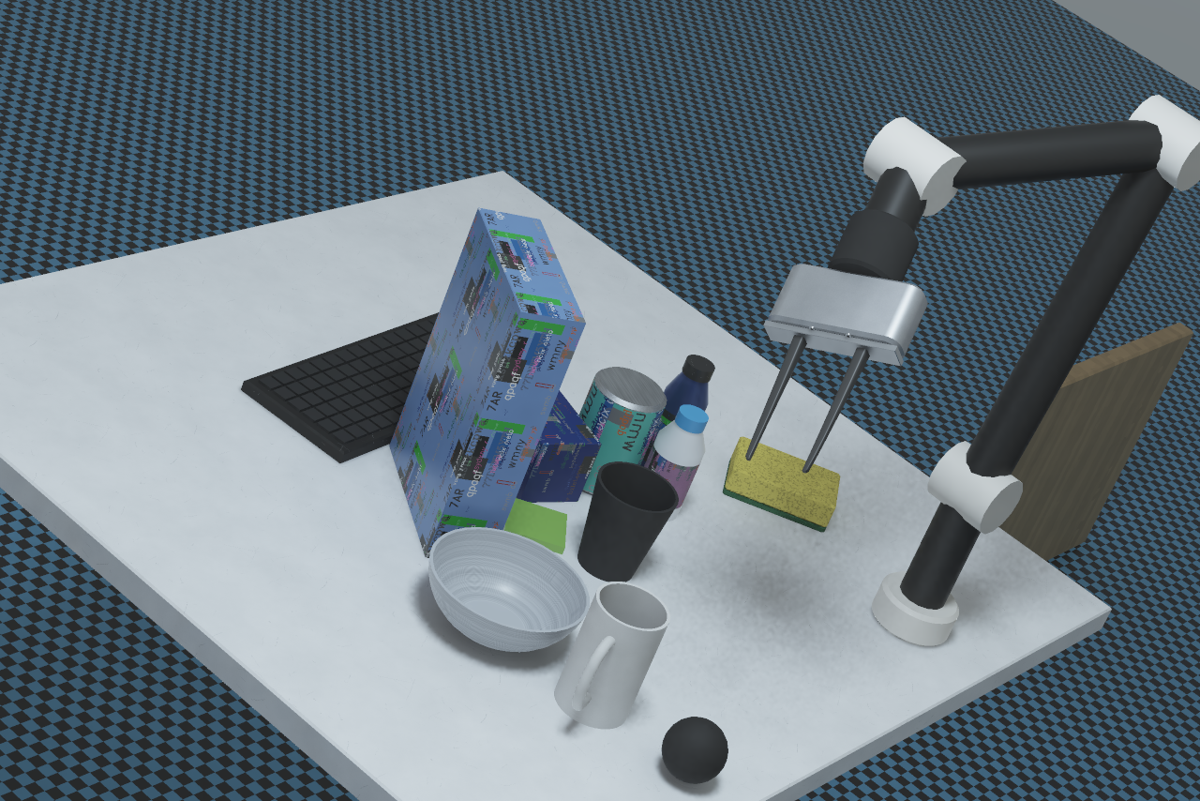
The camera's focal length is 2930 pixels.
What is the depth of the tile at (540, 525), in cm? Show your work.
Real span ≈ 5.5 cm
Edge pixels: (510, 513), (565, 535)
Apparent span = √((565 - 510)² + (535 - 513)²) = 59 px
Distance from the camera = focal length × real span / apparent span = 2930 × 5.5 / 59 = 273.1 cm
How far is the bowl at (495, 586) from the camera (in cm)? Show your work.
Real span ≈ 14.4 cm
Edge pixels: (430, 554), (576, 627)
Apparent span = √((576 - 430)² + (627 - 554)²) = 163 px
Distance from the camera = focal length × real span / apparent span = 2930 × 14.4 / 163 = 258.8 cm
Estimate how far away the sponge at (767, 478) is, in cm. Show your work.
Real span ≈ 11.5 cm
Edge pixels: (728, 463), (835, 505)
Apparent span = √((835 - 728)² + (505 - 463)²) = 115 px
Distance from the camera = focal length × real span / apparent span = 2930 × 11.5 / 115 = 293.0 cm
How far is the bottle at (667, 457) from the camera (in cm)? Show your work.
Real span ≈ 4.9 cm
Edge pixels: (650, 450), (697, 470)
Apparent span = √((697 - 650)² + (470 - 450)²) = 51 px
Distance from the camera = focal length × real span / apparent span = 2930 × 4.9 / 51 = 281.5 cm
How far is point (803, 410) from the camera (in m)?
3.13
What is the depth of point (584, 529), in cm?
271.4
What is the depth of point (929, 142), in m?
2.52
